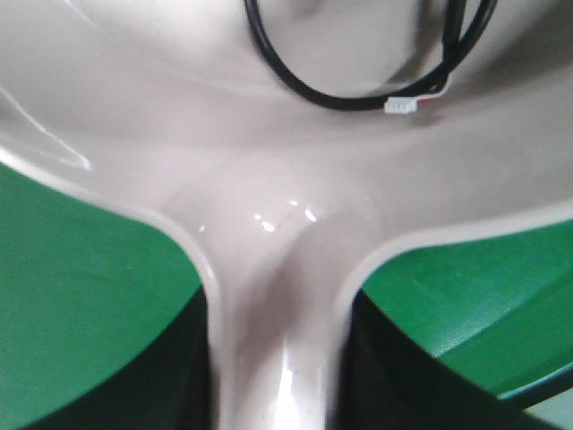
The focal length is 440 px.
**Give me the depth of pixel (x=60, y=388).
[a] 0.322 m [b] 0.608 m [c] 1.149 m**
[a] 0.322 m

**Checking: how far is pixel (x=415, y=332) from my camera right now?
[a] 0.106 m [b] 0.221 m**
[b] 0.221 m

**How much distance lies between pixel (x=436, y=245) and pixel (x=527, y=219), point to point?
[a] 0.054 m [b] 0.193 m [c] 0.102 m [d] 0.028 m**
[a] 0.054 m

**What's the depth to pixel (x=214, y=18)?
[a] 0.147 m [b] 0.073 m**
[a] 0.147 m

